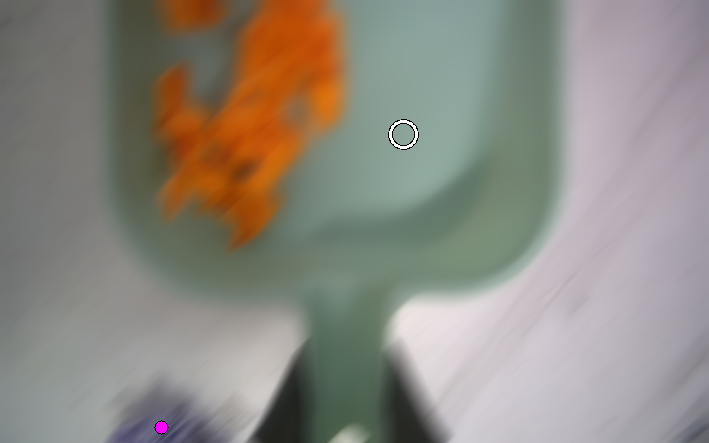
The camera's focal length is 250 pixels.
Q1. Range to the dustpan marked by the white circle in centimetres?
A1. 10.1 cm

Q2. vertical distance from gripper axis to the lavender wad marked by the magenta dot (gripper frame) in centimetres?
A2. 3.7 cm down

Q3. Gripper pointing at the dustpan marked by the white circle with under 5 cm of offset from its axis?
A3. No

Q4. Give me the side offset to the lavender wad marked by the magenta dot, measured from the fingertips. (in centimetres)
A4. 8.0 cm left

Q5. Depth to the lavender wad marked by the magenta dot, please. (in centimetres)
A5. 10.8 cm

